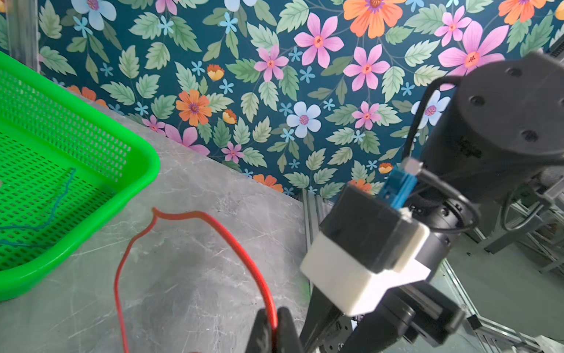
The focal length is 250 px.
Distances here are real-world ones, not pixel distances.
How far is the spot at pixel [494, 326] located from the spot at pixel [10, 8]? Answer in a sentence.
The distance is about 1.319 m.
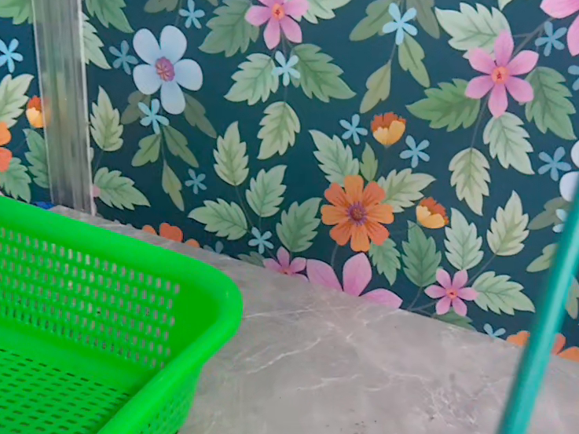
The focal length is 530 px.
How far is the spot at pixel [484, 307] located from the spot at pixel [178, 399]? Answer in a sentence.
The distance is about 0.381 m.
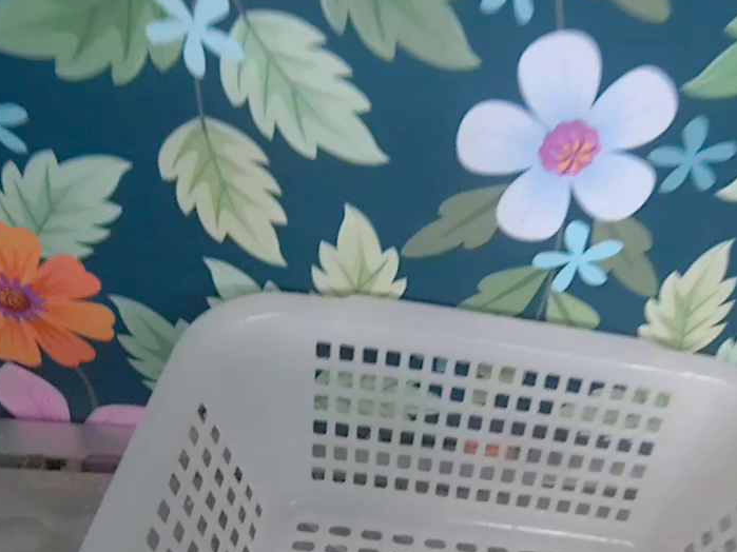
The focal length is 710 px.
How far is the spot at pixel [359, 100] located from the spot at pixel [712, 508]? Answer in a sentence.
The distance is about 0.228 m.
